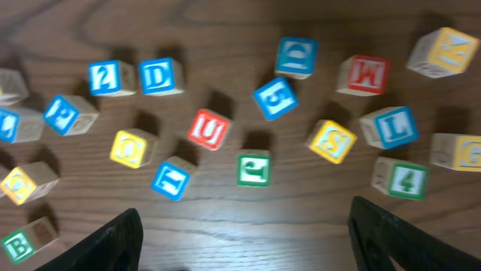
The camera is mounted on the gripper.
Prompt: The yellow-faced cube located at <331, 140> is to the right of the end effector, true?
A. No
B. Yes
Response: B

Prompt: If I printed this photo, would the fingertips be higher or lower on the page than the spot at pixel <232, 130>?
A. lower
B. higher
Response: A

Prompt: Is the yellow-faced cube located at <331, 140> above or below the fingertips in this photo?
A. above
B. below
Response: A

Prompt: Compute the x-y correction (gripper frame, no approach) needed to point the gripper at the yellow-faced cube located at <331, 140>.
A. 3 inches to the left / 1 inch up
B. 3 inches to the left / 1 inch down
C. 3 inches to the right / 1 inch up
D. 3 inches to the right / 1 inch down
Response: D

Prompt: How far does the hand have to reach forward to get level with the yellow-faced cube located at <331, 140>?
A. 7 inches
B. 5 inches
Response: B

